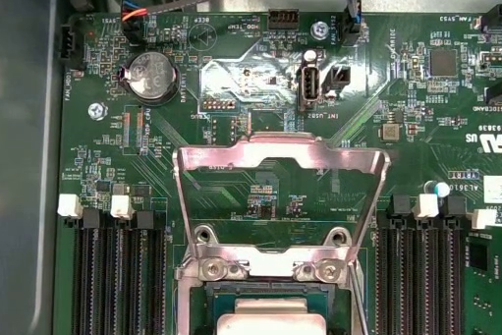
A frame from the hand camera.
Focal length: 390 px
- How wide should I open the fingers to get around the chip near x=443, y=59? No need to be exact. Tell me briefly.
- roughly 1 cm
